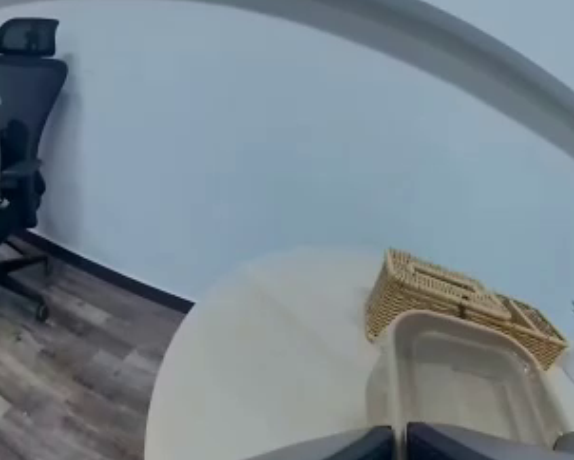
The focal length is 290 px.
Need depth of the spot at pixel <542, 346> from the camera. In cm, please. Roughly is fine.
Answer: 26 cm.
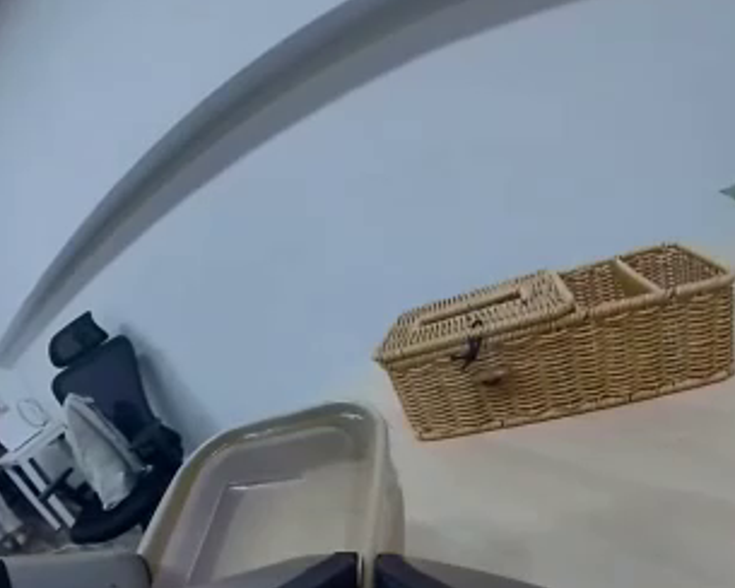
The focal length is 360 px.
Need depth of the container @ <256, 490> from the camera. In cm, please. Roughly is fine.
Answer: 14 cm.
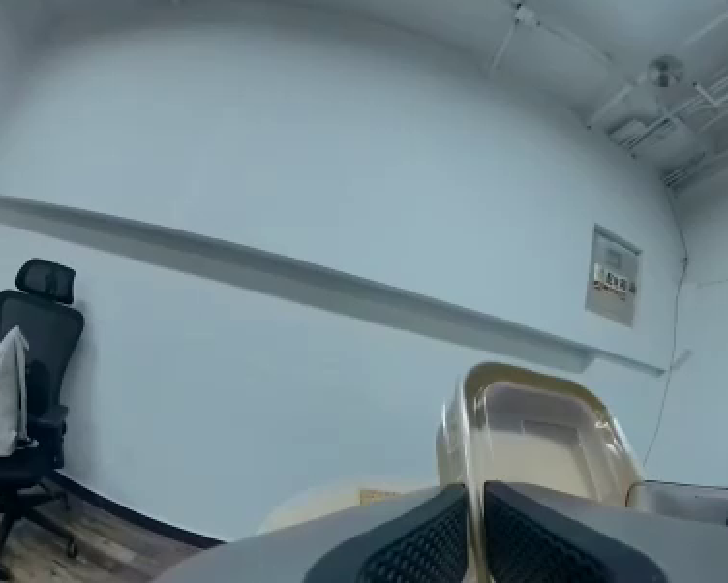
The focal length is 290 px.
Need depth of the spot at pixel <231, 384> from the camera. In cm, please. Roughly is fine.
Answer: 132 cm.
